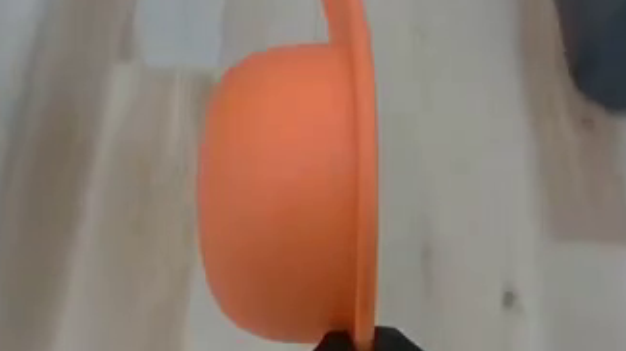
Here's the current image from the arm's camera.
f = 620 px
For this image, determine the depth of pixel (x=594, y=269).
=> About 9.5 inches
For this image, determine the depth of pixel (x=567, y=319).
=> About 9.1 inches
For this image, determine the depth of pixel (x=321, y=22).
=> About 11.6 inches
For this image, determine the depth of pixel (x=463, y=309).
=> About 9.1 inches
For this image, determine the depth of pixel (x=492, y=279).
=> About 9.3 inches
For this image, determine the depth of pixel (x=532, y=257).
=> About 9.6 inches
